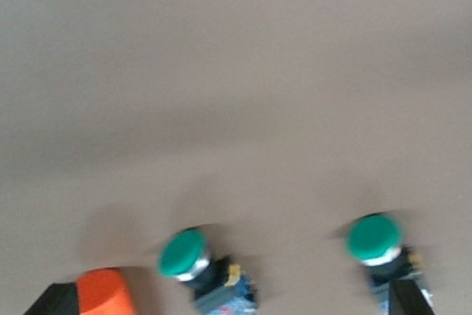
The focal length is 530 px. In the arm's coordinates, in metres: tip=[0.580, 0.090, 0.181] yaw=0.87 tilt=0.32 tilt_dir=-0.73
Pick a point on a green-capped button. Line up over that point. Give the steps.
Green-capped button: at (186, 247)
Spot straight below the gripper: (255, 73)
Offset right in the picture: about -0.053 m
Offset up in the picture: about -0.123 m
Picture right, in the arm's axes = (cos(yaw), sin(yaw)) = (cos(0.87), sin(0.87)) = (0.645, 0.764)
Picture up, in the arm's axes = (-sin(yaw), cos(yaw)) = (-0.764, 0.645)
Move = offset right * picture right + offset up * picture up = -0.053 * (0.645, 0.764) + (-0.123) * (-0.764, 0.645) = (0.060, -0.120) m
Target = tip + move = (0.580, 0.090) + (0.060, -0.120) = (0.640, -0.030) m
Distance to move = sqrt(0.060^2 + (-0.120)^2) = 0.134 m
Lined up already (within 0.02 m)? 0.134 >= 0.02, so no
